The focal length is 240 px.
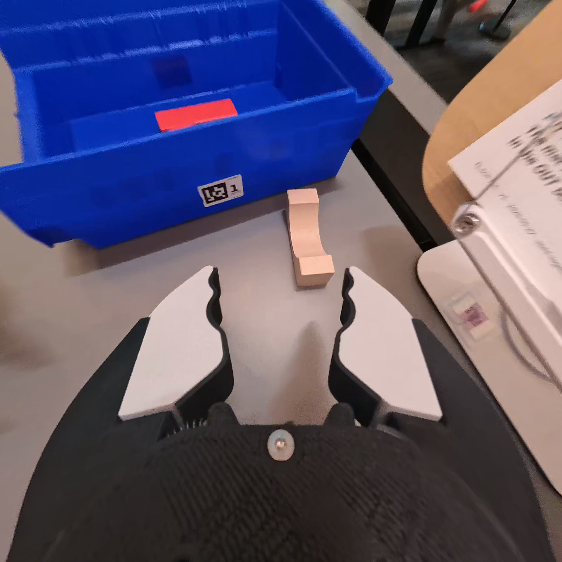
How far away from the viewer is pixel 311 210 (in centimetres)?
23.1

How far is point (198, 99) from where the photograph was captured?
1.005 feet

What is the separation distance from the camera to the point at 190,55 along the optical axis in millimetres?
273

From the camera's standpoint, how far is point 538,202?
0.117 metres

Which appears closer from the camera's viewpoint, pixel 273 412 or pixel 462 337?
pixel 273 412

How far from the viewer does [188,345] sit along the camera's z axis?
7.8cm

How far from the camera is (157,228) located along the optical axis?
0.229 m

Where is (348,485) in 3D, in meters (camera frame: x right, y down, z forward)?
(0.013, 0.038, 0.044)

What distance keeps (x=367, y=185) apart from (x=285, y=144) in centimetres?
12.7

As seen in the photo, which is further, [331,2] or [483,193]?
[331,2]

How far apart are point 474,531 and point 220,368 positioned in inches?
2.41

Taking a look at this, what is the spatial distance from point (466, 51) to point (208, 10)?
254.3cm

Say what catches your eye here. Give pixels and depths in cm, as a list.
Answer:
- pale wooden arch block (308,240): 23.4 cm
- blue bin (127,207): 18.7 cm

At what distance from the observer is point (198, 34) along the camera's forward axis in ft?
0.858

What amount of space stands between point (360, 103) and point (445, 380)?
0.682ft

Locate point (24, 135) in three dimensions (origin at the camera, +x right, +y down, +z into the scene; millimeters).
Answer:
(-220, -125, 202)

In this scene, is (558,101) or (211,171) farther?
(211,171)

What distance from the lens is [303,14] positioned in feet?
0.789
